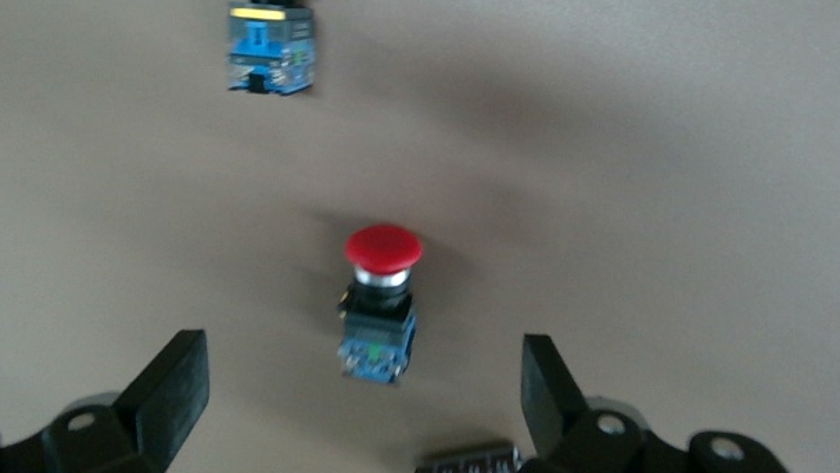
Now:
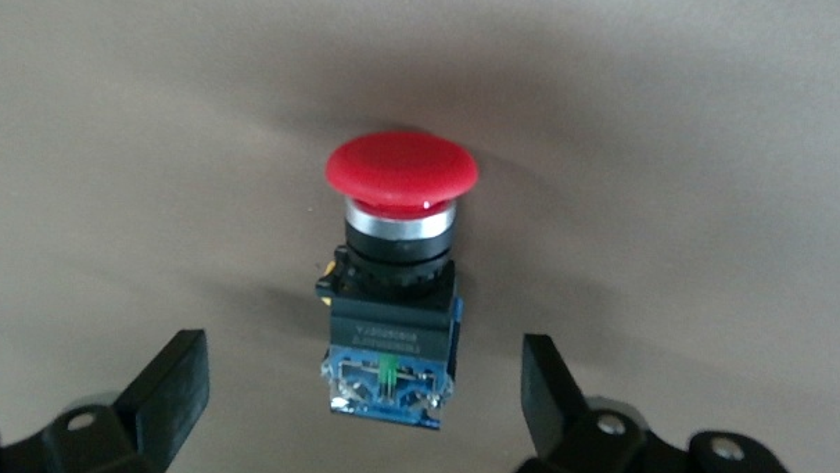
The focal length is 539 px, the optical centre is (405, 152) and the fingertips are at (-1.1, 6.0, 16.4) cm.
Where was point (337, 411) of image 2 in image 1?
[345, 375]
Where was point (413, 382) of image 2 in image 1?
[386, 359]
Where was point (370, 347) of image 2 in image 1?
[364, 340]
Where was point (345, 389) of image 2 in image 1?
[350, 363]
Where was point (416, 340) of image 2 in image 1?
[388, 337]
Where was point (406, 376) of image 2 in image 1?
[383, 356]
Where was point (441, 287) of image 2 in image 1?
[402, 310]
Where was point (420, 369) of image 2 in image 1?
[391, 353]
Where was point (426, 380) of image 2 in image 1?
[393, 359]
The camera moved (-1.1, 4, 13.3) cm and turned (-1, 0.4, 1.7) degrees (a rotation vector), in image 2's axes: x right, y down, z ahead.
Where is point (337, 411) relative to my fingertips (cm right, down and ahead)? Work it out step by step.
In image 1: (345, 375)
Lens distortion: small
With the camera's turn undone = (345, 375) rotated by (1, -0.4, -1.7) degrees = (348, 366)
Parallax in y = 366 - 411 = -45 px
Pixels from centre = 366 - 152 = 214 px
Depth = (focal length · move down - pixels from centre · move ahead) / parallax = (539 · 4 - 214 · 13.3) / (-45) = (2156 - 2846.2) / (-45) = -690.2 / (-45) = 15.3 cm
Right of the camera = (x - centre x) · depth / focal length = (337 - 405) · 15.3 / 539 = -1.9 cm
Down from the camera = (y - centre y) · depth / focal length = (411 - 152) · 15.3 / 539 = 7.4 cm
From the fingertips = (right, down, depth) - fingertips = (-1.9, 7.4, 15.3) - (-1.1, 6.0, 16.4) = (-0.8, 1.4, -1.1) cm
If I closed now, would that point be between the fingertips? maybe
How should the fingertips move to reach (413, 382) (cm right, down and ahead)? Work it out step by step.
In image 1: (386, 359)
Lens distortion: small
With the camera's turn undone = (386, 359) rotated by (1, -0.4, -1.7) degrees = (388, 349)
Parallax in y = 349 - 382 = -33 px
Pixels from centre = 349 - 152 = 197 px
Depth = (focal length · move down - pixels from centre · move ahead) / parallax = (539 · 4 - 197 · 13.3) / (-33) = (2156 - 2620.1) / (-33) = -464.1 / (-33) = 14.1 cm
Right of the camera = (x - centre x) · depth / focal length = (413 - 405) · 14.1 / 539 = 0.2 cm
Down from the camera = (y - centre y) · depth / focal length = (382 - 152) · 14.1 / 539 = 6.0 cm
From the fingertips = (right, down, depth) - fingertips = (0.2, 6.0, 14.1) - (-1.1, 6.0, 16.4) = (1.3, 0.0, -2.3) cm
If I closed now, would that point be between the fingertips? yes
